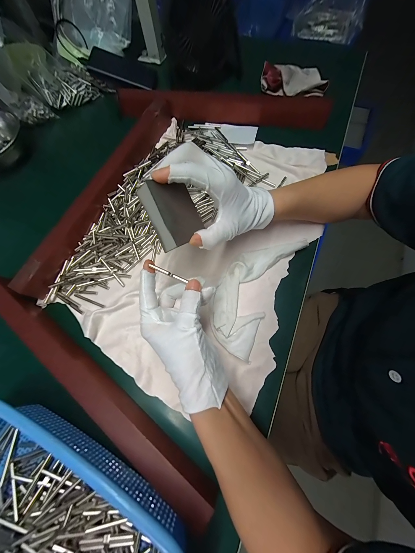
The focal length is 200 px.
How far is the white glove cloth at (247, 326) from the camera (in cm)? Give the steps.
Edge pixels: (306, 240), (243, 361)
Actual size ≈ 19.1 cm
Size in the image = sqrt((306 - 243)^2 + (361 - 240)^2) = 136 px
Distance from the camera = focal length * actual size / size in the image = 200 * 19.1 / 136 = 28.1 cm
